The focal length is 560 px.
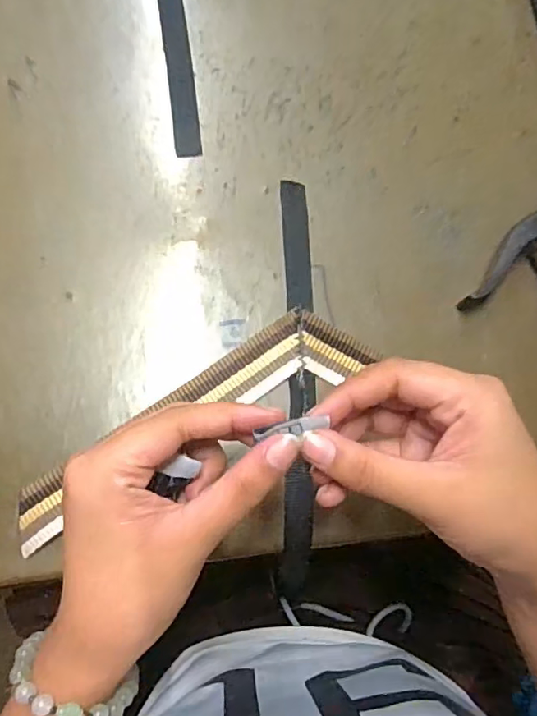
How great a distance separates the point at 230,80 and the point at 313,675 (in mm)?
378

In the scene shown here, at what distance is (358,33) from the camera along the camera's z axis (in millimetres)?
387

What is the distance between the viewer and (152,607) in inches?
8.04

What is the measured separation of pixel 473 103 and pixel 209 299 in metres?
0.221

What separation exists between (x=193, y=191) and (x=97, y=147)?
0.203ft

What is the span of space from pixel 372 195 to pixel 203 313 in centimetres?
13.2

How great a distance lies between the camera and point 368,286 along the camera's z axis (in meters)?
0.351

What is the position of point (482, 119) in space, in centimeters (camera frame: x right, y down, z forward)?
(14.1, -15.4, 38.3)

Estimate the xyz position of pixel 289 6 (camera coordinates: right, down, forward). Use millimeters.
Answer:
(14, -221, 387)

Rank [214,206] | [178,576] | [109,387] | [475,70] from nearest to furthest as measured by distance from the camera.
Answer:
[178,576] → [109,387] → [214,206] → [475,70]

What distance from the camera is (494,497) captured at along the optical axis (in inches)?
8.09

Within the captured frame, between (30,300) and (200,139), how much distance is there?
0.140 m

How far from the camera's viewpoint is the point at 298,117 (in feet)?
1.213

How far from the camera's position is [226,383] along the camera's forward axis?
32.2 cm

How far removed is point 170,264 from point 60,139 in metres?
0.099

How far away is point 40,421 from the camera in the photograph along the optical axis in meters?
0.313

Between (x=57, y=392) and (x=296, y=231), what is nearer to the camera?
(x=57, y=392)

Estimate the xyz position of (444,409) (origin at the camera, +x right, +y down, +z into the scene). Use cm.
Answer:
(7.0, 2.1, 21.8)

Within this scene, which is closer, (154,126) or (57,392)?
(57,392)

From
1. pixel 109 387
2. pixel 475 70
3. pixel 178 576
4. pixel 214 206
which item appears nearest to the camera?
pixel 178 576

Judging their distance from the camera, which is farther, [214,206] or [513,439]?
[214,206]

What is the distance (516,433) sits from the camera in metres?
0.212

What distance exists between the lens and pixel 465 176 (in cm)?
37.4
